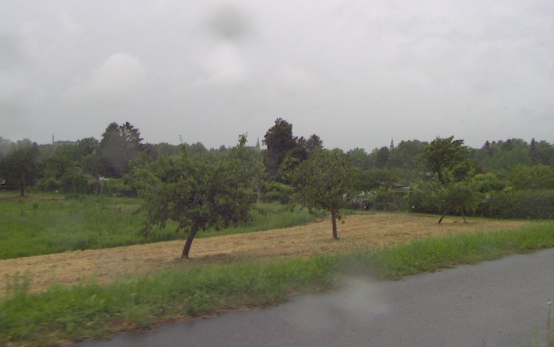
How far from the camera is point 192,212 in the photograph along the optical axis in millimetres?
21190

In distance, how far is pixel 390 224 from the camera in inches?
1530

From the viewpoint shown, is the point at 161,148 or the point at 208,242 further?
the point at 208,242

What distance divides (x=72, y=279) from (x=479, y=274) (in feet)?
43.0

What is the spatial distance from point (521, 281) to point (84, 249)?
25.4 meters

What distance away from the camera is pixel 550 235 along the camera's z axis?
1235 centimetres

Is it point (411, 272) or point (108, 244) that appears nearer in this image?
point (411, 272)

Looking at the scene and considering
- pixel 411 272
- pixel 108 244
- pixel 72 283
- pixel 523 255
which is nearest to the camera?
pixel 411 272

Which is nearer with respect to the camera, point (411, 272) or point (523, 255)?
point (411, 272)

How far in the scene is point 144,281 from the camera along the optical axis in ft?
53.0

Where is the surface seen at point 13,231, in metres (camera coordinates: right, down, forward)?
(-15.96, 3.37, 33.54)

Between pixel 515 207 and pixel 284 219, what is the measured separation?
17285 millimetres

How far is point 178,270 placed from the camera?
18481 mm

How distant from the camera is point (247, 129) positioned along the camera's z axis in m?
22.4

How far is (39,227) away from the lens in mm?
35117

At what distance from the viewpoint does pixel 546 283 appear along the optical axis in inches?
311

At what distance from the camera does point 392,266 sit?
8.09 m

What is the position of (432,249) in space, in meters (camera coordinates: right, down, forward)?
(2.36, 1.14, 9.45)

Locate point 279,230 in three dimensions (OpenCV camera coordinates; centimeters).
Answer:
(7, 358, 3857)

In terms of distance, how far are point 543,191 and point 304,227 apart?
18656mm

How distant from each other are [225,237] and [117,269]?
1499 centimetres

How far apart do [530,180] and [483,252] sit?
44.9 meters

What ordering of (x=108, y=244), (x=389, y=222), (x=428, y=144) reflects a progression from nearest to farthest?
1. (x=108, y=244)
2. (x=389, y=222)
3. (x=428, y=144)
